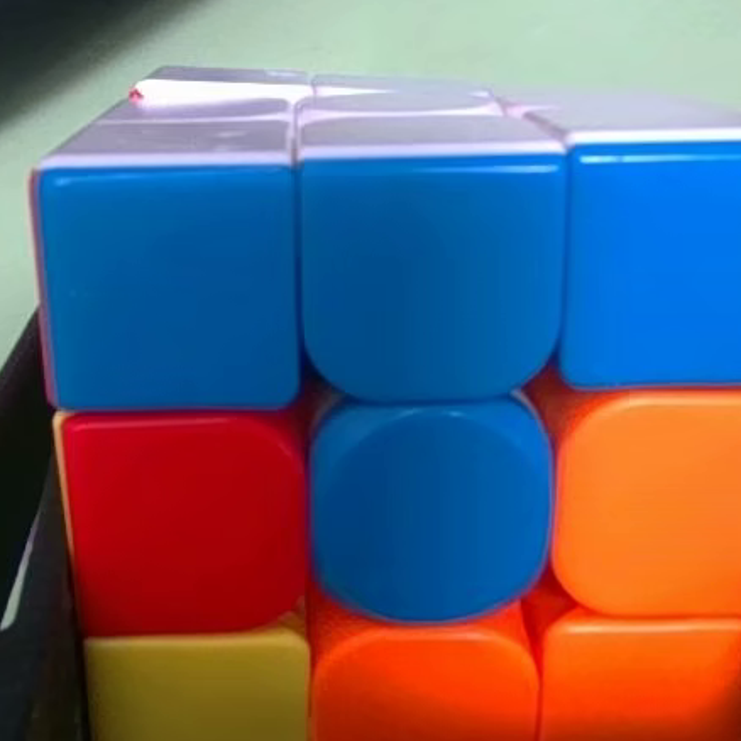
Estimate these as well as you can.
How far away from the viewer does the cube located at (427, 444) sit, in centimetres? 8.7 cm
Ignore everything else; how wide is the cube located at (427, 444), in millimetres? 19 mm
